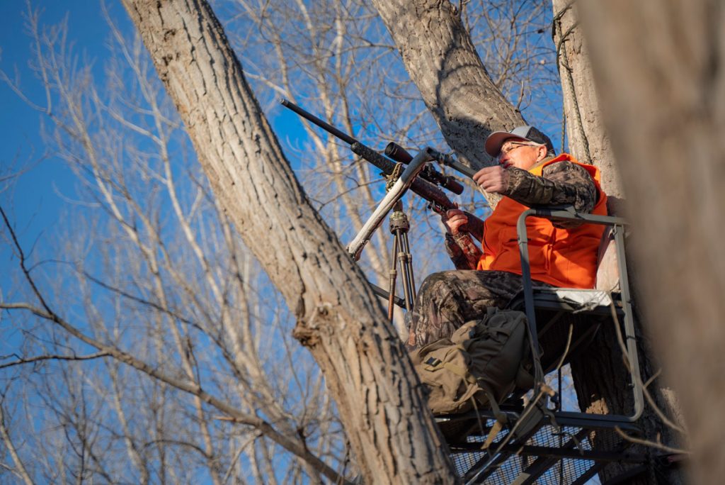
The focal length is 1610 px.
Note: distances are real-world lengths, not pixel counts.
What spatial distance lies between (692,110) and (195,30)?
10.2ft

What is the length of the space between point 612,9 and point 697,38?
0.13 m

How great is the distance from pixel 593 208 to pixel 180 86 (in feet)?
7.47

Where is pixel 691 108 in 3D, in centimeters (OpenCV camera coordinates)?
(40, -16, 193)

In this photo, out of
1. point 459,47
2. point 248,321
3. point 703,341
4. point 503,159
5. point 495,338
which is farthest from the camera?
point 248,321

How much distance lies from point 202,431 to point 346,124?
5.79m

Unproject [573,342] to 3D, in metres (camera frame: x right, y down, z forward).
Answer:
(0.87, 0.41, 6.63)

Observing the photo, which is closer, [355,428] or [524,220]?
[355,428]

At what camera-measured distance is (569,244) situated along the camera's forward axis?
6.66m

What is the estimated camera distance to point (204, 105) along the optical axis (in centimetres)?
469

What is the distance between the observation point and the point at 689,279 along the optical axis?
194cm

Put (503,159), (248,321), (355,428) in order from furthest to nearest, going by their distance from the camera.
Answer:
(248,321) > (503,159) > (355,428)

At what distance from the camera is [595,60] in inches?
81.9

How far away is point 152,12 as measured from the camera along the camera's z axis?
4.91 metres

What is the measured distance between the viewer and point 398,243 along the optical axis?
730 centimetres

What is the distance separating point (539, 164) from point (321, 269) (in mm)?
2868

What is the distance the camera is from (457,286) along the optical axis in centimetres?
625

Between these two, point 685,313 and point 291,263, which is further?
point 291,263

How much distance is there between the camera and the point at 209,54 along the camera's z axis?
15.7 ft

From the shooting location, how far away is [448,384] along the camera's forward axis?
5242 millimetres

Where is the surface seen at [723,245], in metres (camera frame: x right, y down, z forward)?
(0.43, 0.00, 1.90)

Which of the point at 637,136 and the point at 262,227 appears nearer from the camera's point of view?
the point at 637,136

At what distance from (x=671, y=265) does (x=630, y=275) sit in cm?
478
